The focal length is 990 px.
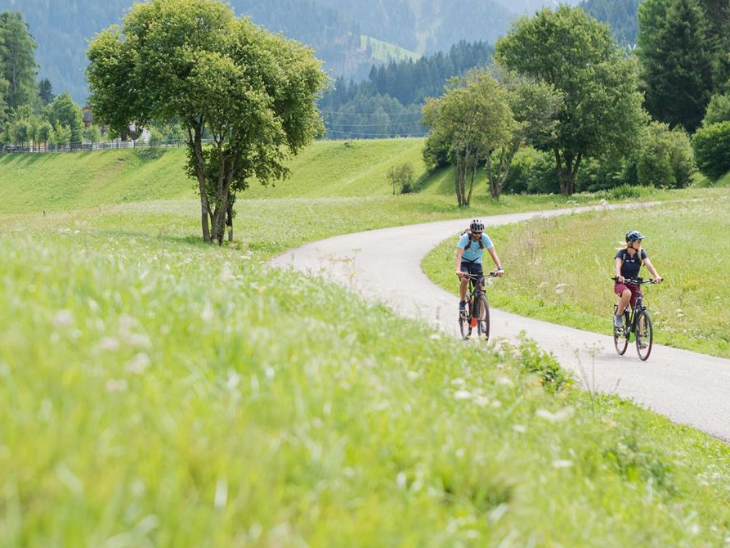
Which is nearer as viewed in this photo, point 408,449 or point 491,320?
point 408,449

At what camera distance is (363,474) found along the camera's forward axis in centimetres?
447

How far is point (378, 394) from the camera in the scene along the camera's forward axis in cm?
573

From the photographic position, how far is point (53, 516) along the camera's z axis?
3.12 meters

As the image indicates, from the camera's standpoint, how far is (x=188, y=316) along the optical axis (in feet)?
19.4

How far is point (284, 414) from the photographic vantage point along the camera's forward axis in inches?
185

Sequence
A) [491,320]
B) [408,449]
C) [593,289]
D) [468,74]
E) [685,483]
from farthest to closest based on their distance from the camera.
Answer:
[468,74] → [593,289] → [491,320] → [685,483] → [408,449]

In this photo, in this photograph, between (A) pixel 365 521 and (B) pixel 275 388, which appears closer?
(A) pixel 365 521

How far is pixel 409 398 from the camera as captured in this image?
606 centimetres

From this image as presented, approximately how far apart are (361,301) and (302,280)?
1321mm

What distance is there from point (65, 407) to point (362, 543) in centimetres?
128

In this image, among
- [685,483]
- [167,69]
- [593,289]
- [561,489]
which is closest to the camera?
[561,489]

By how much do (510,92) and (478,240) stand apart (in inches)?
2356

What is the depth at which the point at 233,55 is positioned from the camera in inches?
1519

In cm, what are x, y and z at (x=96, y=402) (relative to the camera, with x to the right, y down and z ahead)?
(-110, 53, 398)

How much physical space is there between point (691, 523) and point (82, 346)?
175 inches

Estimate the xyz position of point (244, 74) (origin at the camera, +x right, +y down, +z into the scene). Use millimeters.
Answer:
(-4723, -7814, 38164)

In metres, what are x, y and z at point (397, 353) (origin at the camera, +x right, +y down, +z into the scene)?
(0.25, 0.65, 8.29)

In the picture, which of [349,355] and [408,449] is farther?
[349,355]

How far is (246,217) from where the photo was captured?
6322 centimetres

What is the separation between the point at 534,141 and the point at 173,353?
78.8 metres

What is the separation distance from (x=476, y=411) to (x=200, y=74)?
3167 centimetres

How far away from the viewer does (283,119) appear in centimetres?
4097
